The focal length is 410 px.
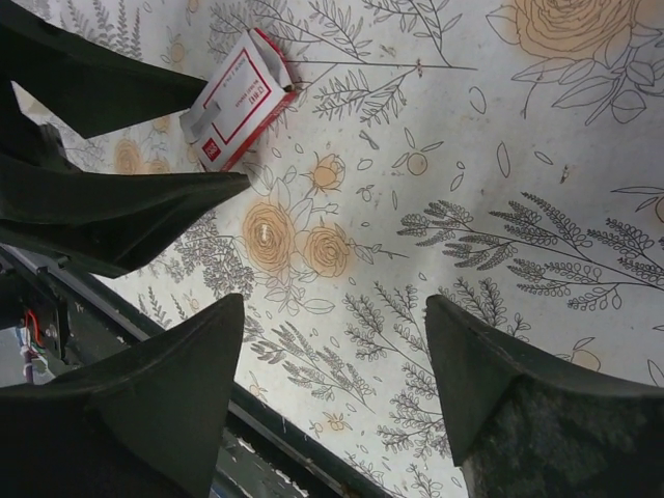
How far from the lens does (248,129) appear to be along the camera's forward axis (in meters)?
0.205

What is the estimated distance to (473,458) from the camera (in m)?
0.096

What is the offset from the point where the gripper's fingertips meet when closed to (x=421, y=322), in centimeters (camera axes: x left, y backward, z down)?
(-4.0, -3.4, 1.2)

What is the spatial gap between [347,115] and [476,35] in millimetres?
62

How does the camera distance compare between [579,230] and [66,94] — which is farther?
[66,94]

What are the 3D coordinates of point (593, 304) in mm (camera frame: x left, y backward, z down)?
(-92, -143, 18)

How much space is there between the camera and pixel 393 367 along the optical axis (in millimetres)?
197

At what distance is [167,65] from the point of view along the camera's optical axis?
0.832ft

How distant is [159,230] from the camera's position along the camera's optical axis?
0.705 ft

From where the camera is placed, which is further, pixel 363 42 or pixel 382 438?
pixel 382 438

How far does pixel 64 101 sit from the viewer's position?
0.638 feet

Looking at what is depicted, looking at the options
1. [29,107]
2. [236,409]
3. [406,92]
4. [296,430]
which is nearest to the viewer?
[406,92]

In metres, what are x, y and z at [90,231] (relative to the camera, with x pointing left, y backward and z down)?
(0.112, -0.184, -0.010)

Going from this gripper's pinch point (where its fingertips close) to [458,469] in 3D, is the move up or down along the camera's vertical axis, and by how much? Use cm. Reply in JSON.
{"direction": "down", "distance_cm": 3.9}

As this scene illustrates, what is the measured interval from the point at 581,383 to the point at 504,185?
10.0 cm

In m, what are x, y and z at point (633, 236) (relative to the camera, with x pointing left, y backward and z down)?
(-0.098, -0.132, -0.006)

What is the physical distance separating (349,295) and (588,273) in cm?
10.4

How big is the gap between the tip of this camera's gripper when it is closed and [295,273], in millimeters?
77

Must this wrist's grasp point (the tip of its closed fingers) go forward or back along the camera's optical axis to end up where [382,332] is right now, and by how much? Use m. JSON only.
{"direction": "forward", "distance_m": 0.047}

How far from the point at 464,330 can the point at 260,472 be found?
0.751 ft

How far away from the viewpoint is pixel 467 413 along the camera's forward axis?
3.91 inches

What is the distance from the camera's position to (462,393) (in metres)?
0.104

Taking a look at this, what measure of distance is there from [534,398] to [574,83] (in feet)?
0.379

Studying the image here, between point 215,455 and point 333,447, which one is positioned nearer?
point 215,455

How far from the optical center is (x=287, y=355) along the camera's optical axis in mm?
238

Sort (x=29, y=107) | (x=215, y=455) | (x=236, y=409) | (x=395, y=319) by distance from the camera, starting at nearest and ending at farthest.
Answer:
(x=215, y=455) → (x=395, y=319) → (x=236, y=409) → (x=29, y=107)

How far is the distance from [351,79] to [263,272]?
0.116 m
